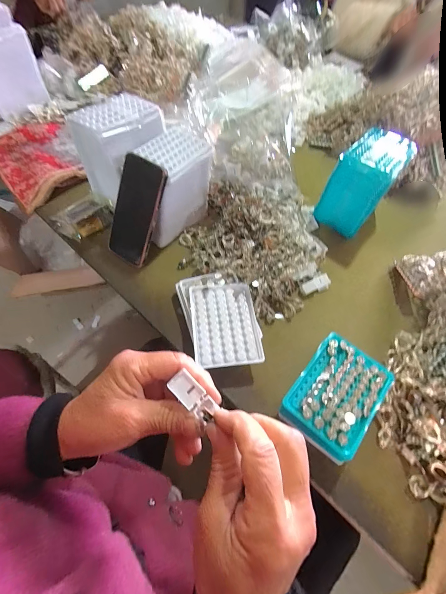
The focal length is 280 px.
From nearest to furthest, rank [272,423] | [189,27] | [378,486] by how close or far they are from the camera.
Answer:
[272,423], [378,486], [189,27]

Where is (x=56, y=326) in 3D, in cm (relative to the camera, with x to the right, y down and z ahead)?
(-69.3, 12.2, 117.0)

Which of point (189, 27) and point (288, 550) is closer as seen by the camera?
point (288, 550)

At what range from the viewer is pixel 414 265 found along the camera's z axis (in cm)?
52.6

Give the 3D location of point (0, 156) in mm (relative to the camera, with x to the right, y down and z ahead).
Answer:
(-470, -298, 595)

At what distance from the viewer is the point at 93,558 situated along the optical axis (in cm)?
21.3

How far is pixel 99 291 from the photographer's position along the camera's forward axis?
1.23m

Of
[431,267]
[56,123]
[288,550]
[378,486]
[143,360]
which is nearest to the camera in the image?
[288,550]

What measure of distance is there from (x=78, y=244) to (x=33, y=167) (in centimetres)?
23.3

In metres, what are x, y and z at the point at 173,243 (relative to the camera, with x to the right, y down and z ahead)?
(-0.092, -0.100, 0.523)

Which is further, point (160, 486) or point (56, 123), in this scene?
point (56, 123)

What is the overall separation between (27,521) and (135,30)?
3.466 feet

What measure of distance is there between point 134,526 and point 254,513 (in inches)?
10.10

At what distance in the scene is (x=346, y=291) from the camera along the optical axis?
50.0 centimetres

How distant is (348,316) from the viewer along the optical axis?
472mm

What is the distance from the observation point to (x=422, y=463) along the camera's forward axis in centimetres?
35.2

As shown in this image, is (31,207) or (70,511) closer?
(70,511)

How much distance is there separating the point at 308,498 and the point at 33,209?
2.088 feet

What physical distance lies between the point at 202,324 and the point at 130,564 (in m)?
0.26

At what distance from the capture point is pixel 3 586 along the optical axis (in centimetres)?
16.6

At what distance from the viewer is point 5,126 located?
0.64 m

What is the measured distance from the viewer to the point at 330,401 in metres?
0.35

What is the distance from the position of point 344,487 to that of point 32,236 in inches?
50.82
